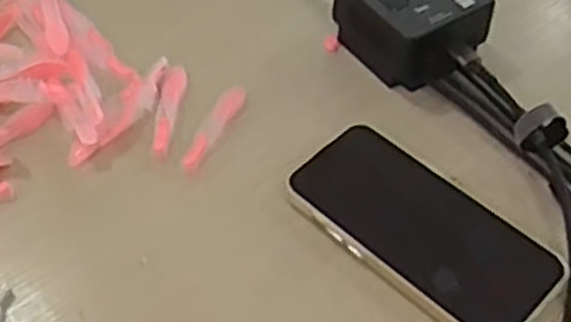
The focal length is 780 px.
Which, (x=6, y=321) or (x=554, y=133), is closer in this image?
(x=6, y=321)

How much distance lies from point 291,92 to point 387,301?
0.513ft

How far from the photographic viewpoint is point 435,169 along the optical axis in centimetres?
46.6

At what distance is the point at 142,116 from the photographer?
486 millimetres

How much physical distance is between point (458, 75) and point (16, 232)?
0.947 ft

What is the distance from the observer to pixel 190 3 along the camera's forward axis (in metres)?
0.574

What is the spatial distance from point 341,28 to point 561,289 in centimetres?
21.7

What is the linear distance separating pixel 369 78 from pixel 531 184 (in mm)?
120

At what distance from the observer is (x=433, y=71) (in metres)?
0.513

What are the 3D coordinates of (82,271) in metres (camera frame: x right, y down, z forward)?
(-0.110, 0.060, 0.421)

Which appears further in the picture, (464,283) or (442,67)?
(442,67)

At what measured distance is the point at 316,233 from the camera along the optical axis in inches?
17.30

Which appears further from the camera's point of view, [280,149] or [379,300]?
[280,149]

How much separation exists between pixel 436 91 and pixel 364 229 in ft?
0.410

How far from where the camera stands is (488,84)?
0.498 meters

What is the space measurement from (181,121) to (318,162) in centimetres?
9.2

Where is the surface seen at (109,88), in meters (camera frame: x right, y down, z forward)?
(-0.114, -0.047, 0.499)

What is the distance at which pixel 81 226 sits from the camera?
1.447 feet

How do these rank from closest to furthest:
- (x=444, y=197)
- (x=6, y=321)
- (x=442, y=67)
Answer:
(x=6, y=321), (x=444, y=197), (x=442, y=67)

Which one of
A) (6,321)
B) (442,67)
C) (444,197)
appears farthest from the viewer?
(442,67)

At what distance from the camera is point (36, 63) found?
1.662ft

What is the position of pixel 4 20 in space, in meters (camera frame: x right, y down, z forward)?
(-0.197, -0.099, 0.533)

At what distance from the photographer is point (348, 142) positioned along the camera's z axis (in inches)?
18.54
